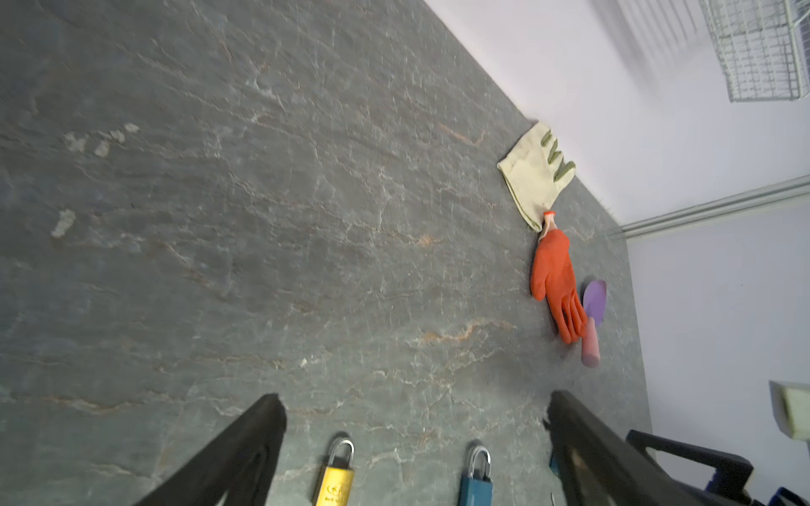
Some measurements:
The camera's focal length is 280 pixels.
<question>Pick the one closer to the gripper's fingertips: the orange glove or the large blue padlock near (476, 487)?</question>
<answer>the large blue padlock</answer>
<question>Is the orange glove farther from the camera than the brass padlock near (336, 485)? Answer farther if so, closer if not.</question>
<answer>farther</answer>
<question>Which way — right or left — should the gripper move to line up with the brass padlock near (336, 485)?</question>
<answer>left</answer>
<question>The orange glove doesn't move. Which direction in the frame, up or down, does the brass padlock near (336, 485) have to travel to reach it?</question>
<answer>up</answer>
